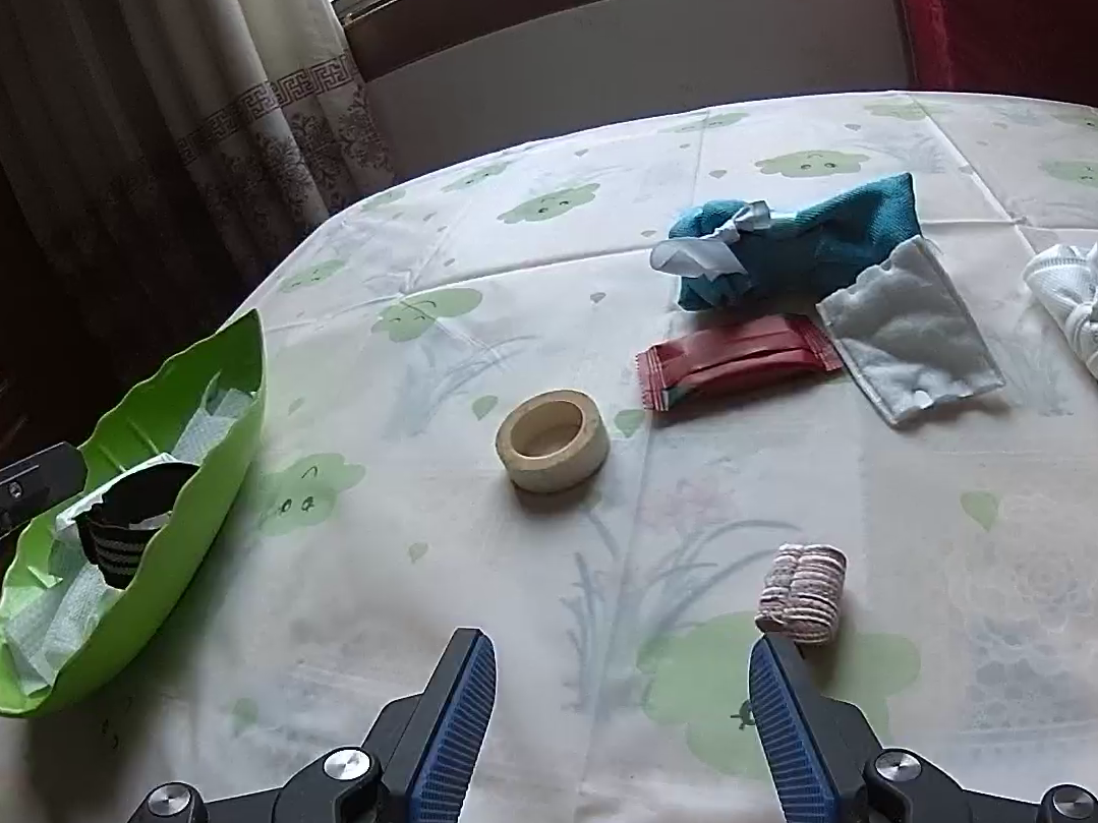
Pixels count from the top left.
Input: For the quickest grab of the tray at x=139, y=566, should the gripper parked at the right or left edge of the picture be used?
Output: Left.
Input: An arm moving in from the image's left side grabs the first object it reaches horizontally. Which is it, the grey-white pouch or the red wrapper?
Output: The red wrapper.
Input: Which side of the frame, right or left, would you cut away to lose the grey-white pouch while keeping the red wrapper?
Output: Right.
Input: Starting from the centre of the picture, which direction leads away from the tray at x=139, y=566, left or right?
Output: Right.
